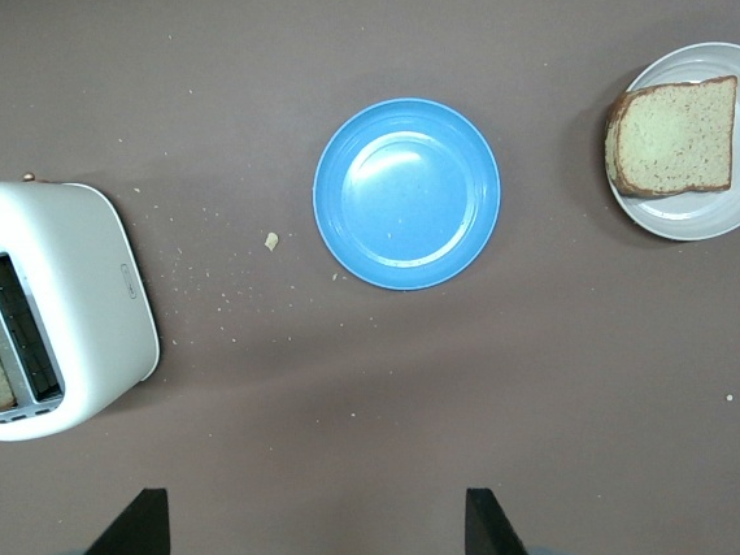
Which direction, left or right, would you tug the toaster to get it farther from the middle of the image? left
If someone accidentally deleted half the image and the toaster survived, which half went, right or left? right
